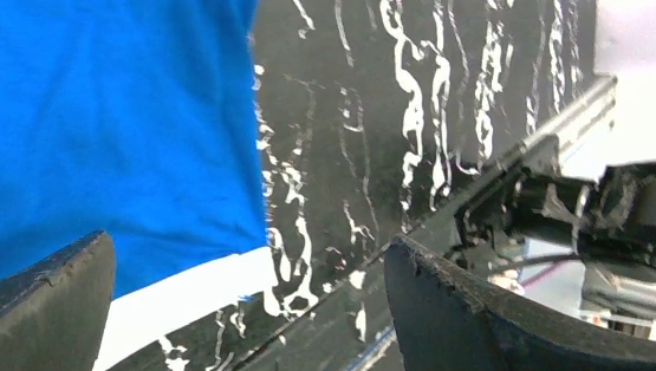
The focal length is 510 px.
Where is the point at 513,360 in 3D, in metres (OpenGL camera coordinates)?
(0.027, -0.026, -0.079)

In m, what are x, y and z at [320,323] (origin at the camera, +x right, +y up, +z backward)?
(-0.005, -0.086, -0.324)

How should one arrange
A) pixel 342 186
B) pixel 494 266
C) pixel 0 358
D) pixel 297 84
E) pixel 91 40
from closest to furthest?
pixel 0 358 < pixel 91 40 < pixel 297 84 < pixel 342 186 < pixel 494 266

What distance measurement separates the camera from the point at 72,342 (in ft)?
0.35

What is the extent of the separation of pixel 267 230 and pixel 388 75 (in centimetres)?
13.9

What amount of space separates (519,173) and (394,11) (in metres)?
0.24

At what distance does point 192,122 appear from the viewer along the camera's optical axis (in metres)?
0.21

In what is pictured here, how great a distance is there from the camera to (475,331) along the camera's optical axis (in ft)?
0.30

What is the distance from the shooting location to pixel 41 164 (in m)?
0.17

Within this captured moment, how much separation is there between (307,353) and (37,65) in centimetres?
23.0

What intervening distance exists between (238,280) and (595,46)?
0.61 m

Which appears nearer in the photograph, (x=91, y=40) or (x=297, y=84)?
(x=91, y=40)

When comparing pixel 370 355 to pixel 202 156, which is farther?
pixel 370 355

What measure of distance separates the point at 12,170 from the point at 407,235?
0.921ft

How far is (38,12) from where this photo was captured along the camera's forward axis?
161mm

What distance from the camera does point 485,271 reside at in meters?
0.49

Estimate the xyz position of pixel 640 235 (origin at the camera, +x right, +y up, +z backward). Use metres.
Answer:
(0.226, -0.037, -0.407)

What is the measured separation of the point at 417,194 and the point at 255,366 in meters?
0.17

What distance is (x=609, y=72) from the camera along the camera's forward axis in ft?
2.25

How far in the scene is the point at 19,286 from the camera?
9.2 centimetres

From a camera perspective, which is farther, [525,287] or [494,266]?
[525,287]

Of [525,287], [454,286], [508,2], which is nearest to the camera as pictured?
[454,286]

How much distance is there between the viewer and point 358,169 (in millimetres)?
324
